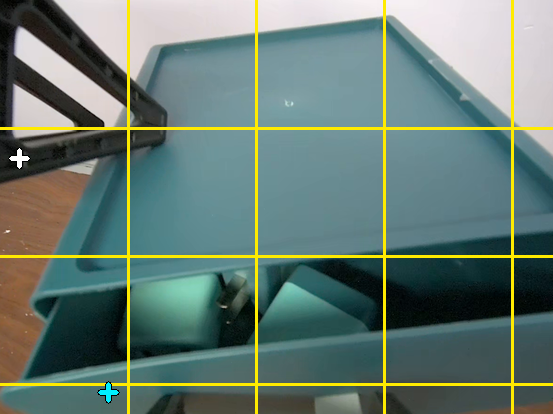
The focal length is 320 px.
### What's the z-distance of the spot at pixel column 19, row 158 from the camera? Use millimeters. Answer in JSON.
{"answer_mm": 104}

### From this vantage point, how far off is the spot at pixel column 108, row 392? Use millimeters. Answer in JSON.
{"answer_mm": 86}

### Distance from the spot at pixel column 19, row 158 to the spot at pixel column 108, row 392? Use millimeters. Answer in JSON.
{"answer_mm": 79}

